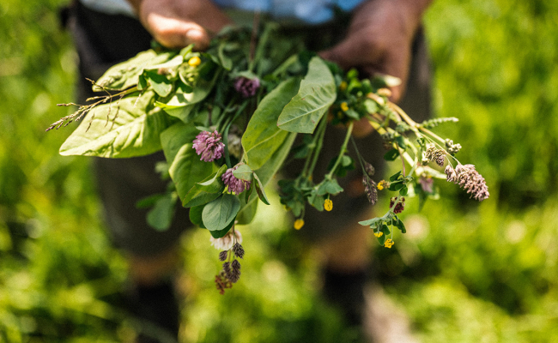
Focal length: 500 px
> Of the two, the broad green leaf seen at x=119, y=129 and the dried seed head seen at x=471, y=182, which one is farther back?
The broad green leaf.
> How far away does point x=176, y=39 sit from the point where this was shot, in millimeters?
494 mm.
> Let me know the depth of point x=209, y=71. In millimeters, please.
480 mm.
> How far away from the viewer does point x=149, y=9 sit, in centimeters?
53.2 cm.
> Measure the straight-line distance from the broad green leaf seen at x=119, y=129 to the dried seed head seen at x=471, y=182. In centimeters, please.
29.7 cm.
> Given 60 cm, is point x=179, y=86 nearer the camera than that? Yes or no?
Yes.
